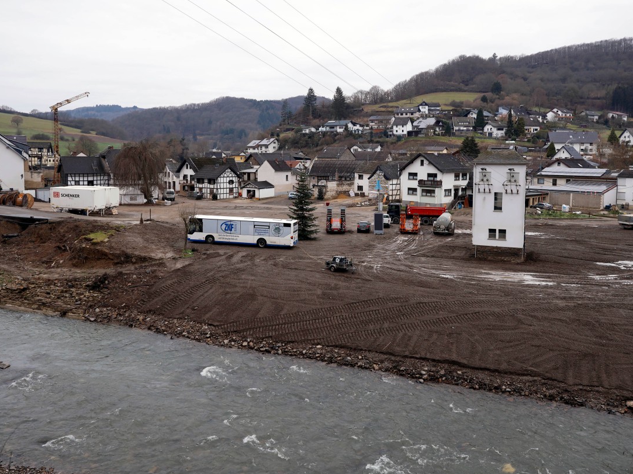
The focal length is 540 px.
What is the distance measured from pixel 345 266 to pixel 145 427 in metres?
15.5

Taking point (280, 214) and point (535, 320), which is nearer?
point (535, 320)

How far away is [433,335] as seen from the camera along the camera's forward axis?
21.0 m

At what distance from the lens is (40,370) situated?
1868cm

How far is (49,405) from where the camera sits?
1614cm

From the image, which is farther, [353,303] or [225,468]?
[353,303]

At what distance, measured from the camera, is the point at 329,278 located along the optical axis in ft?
90.4

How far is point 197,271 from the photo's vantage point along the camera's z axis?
28.7m

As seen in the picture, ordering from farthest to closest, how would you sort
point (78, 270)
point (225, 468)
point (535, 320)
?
point (78, 270) → point (535, 320) → point (225, 468)

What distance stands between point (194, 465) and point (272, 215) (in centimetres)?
3801

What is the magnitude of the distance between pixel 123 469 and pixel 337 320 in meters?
11.2

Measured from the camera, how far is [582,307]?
23347 millimetres

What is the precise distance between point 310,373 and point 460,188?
146 ft

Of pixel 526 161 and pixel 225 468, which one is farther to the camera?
pixel 526 161

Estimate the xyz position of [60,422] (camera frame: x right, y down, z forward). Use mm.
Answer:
(-7297, 5290, 15186)

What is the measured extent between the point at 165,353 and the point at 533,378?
1317 cm

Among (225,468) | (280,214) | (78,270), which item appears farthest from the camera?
(280,214)

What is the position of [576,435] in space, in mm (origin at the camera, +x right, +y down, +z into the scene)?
(7162, 5472, 15219)

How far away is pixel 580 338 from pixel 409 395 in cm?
767

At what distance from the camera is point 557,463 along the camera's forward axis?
1401cm

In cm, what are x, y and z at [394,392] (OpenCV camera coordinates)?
(249, 500, 1749)

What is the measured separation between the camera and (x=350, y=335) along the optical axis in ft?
70.1

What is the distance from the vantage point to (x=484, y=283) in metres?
26.9
